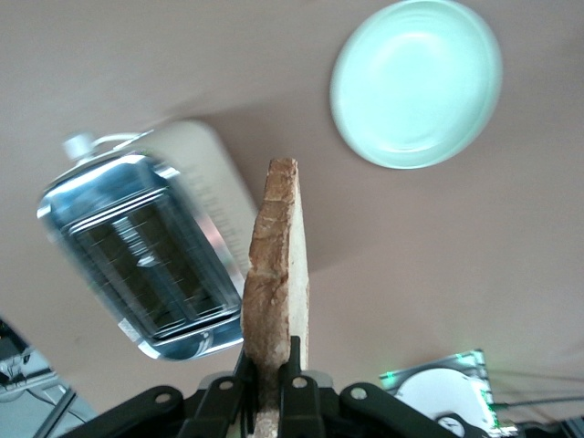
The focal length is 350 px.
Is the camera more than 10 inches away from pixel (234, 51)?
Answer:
Yes
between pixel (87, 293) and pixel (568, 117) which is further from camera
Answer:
pixel (87, 293)
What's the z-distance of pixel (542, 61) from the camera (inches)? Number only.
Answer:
17.3
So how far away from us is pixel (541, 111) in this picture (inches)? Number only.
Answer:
18.3
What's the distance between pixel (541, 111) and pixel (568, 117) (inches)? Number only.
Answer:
1.5
